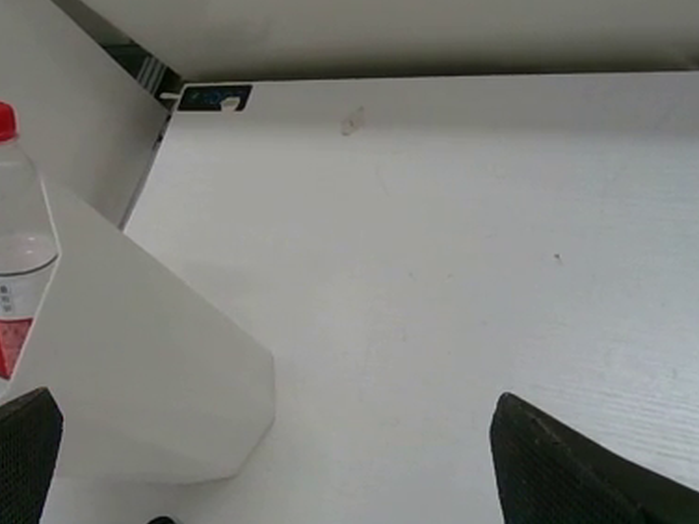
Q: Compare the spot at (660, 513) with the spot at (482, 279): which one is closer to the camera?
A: spot at (660, 513)
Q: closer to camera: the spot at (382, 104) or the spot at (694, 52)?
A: spot at (694, 52)
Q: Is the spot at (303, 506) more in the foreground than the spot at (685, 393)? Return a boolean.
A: False
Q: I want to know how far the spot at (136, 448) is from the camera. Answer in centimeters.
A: 52.4
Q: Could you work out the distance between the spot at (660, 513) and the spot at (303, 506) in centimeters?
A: 55.3
